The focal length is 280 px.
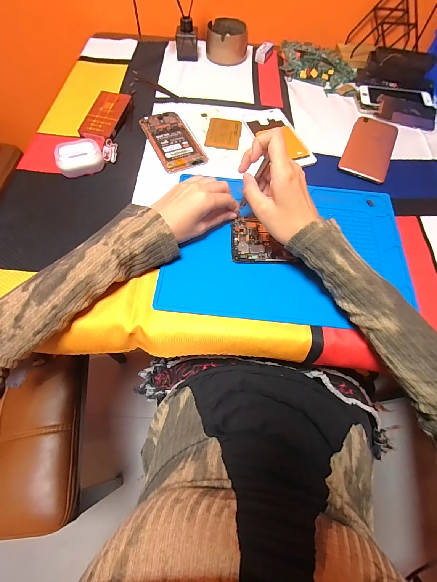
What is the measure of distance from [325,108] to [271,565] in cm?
65.5

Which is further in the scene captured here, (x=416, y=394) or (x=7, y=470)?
(x=7, y=470)

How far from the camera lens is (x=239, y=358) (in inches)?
16.20

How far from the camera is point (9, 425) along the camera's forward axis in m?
0.552

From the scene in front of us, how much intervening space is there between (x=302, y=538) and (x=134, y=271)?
0.294 meters

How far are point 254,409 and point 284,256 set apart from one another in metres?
0.196

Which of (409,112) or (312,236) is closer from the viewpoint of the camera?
(312,236)

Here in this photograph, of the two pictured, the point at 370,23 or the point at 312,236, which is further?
the point at 370,23

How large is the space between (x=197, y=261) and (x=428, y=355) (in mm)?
270

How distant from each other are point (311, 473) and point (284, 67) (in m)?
0.724

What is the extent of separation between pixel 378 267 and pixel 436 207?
0.161 meters

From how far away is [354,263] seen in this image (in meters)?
0.297

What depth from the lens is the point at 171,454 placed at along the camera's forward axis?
32.4 centimetres

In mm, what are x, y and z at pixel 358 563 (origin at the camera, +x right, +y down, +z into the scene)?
(102, 199, 204)

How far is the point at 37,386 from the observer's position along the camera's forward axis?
0.569 m

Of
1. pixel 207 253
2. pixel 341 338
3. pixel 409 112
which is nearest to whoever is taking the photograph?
pixel 341 338

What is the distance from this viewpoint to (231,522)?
211mm

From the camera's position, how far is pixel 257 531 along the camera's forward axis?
209mm

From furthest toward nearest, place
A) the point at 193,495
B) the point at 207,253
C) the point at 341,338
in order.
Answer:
the point at 207,253 > the point at 341,338 > the point at 193,495

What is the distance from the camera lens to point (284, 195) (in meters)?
0.292

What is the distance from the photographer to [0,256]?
36.0 cm

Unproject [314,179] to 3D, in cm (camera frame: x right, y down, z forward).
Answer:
(15.3, -17.7, 44.7)

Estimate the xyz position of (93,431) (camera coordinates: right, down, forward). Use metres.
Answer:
(-0.392, 0.441, 0.880)
